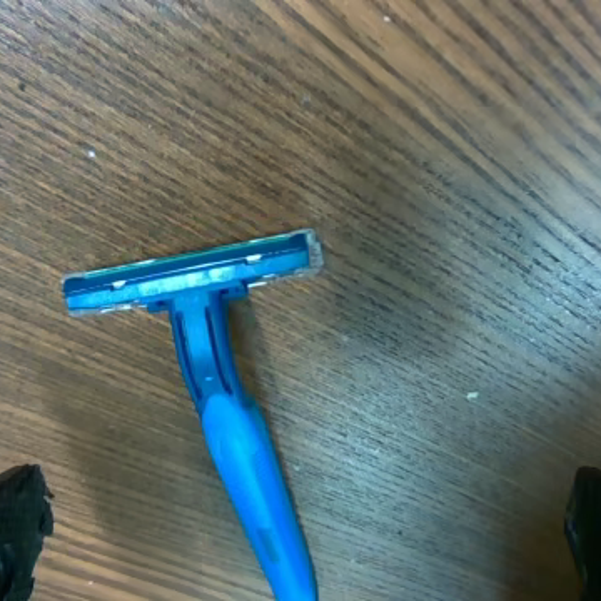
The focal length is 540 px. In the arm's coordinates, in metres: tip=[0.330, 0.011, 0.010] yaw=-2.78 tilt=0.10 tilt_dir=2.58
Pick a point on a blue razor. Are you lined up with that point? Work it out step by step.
Blue razor: at (184, 284)
Where the gripper would land: (298, 402)
Error right in the picture ≈ -0.019 m
Error up in the picture ≈ 0.035 m
Picture right, in the arm's axes = (cos(yaw), sin(yaw)) = (cos(-2.78), sin(-2.78)) = (-0.935, -0.354)
Picture up, in the arm's axes = (-sin(yaw), cos(yaw)) = (0.354, -0.935)
Move = error right · picture right + error up · picture up = -0.019 · (-0.935, -0.354) + 0.035 · (0.354, -0.935) = (0.030, -0.026) m
Target = tip + move = (0.330, 0.011) + (0.030, -0.026) = (0.360, -0.015) m
Length of the move = √(0.030² + (-0.026)²) = 0.040 m
Lined up (within 0.02 m)? 0.040 ≥ 0.02, so no
